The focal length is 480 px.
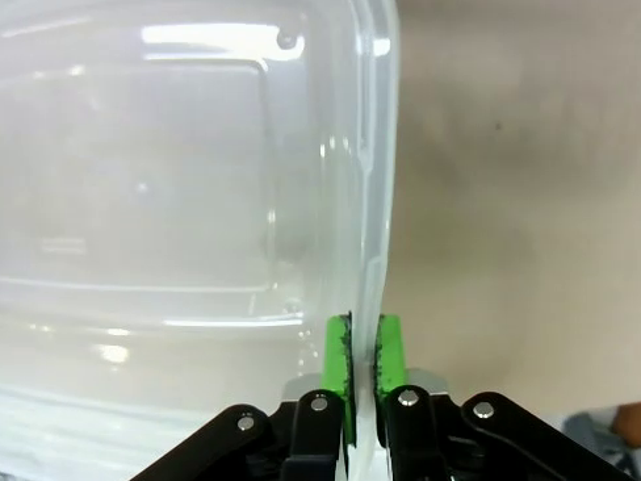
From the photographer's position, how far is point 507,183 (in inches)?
8.15

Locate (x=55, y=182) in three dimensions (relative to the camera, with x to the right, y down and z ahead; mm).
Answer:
(-131, -28, 211)

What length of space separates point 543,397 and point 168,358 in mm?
223

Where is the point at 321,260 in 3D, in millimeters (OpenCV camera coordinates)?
(0, 10, 229)

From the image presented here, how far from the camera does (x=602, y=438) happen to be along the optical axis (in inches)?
54.25

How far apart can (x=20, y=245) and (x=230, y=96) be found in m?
0.148

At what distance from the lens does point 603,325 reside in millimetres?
237

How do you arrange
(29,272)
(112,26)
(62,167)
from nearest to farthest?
(112,26), (62,167), (29,272)

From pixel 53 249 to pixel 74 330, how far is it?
53 mm

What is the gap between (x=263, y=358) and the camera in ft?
0.799

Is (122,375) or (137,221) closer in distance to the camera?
(137,221)

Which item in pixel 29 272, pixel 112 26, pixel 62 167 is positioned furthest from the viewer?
pixel 29 272

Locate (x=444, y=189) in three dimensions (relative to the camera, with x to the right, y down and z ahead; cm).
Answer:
(5.6, -2.3, 21.1)

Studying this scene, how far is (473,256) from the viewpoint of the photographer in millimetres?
224

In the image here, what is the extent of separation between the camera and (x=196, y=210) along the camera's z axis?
8.48 inches

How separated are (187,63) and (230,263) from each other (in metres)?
0.096

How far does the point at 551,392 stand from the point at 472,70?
0.644 feet

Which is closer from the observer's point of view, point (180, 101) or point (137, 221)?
point (180, 101)

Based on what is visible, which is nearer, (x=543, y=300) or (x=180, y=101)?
(x=180, y=101)

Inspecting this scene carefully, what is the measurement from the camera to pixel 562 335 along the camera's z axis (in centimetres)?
24.1

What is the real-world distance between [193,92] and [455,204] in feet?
0.414

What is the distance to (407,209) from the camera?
21.6 cm

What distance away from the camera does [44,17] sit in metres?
0.177
